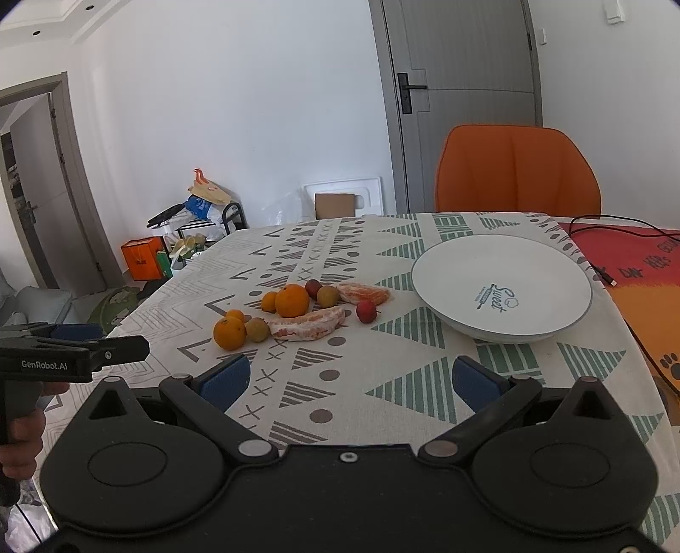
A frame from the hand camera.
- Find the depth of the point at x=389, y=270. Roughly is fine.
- The depth is 0.42 metres.
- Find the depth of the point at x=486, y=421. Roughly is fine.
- The depth is 0.06 metres.
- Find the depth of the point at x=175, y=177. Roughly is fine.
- The depth is 1.91 metres.
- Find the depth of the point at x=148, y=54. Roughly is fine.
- The depth is 1.43 metres.
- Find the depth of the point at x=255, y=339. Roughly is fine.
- The depth is 0.33 metres.
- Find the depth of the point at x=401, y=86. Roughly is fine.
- The depth is 1.43 metres.
